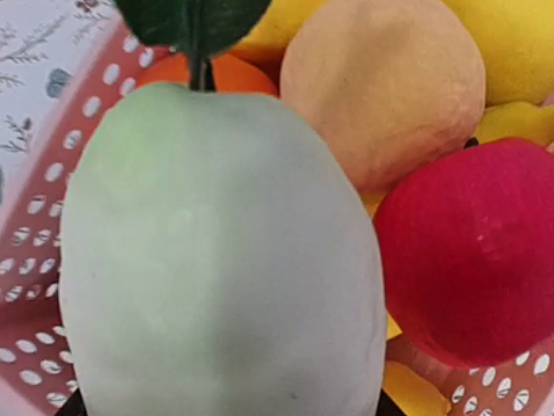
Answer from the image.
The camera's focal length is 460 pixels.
How far is the spot at pixel column 207, row 212 from where the picture was taken?
=> 0.056 m
By what amount is the spot at pixel column 27, row 213 deeper than the spot at pixel column 210, row 105?
=> 0.099 m
Work out how far the spot at pixel column 474, row 159 is from the camera's viewpoint.
=> 0.128 m
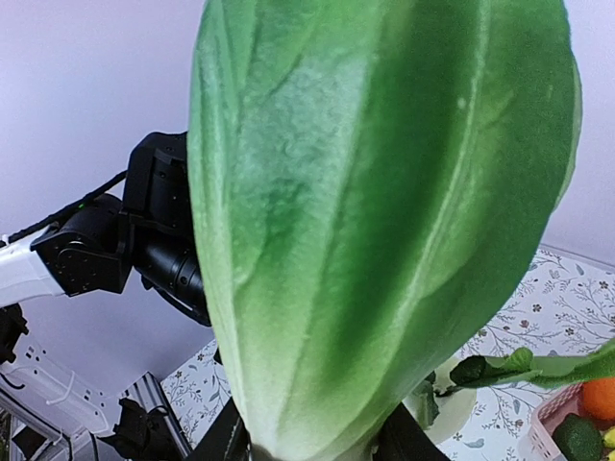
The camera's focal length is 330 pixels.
How far is the spot at pixel column 278, row 407 from where the picture was taken?
=> 0.060 m
By what amount is the spot at pixel column 40, row 167 deeper than the spot at pixel column 61, row 244?
=> 0.228 m
Work out how far the spot at pixel column 65, row 234 is from the camera's viewpoint.
=> 0.195 m
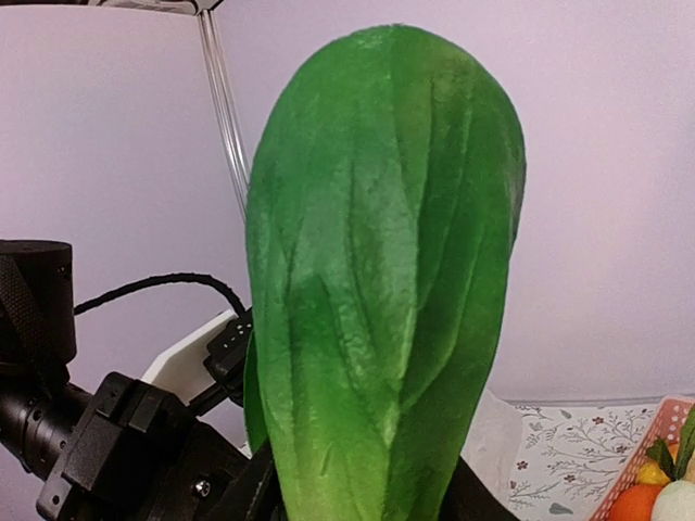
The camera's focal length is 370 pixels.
How far is the spot at pixel column 342, row 492 from where the picture was taken?
=> 0.057 m
By what amount is the spot at pixel column 174, row 268 deeper than the spot at pixel column 564, row 366?
=> 0.127 m
Work out how far the spot at pixel column 68, row 383 is from the camera's viewpoint.
=> 0.146 m
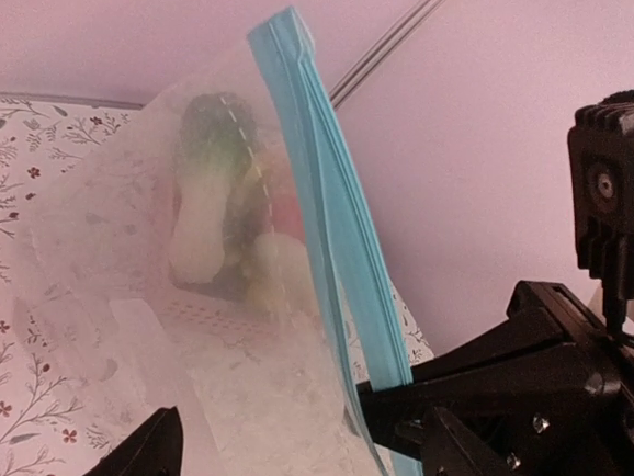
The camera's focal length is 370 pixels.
How far is the spot at pixel column 83, row 263 from where the picture was taken?
=> 0.343 m
By what amount is the spot at pixel column 98, row 101 deeper than the spot at pixel column 312, row 217?
=> 0.400 m
Work out how far the spot at pixel column 525, row 463 is from the camera's viewpoint.
=> 0.101 m
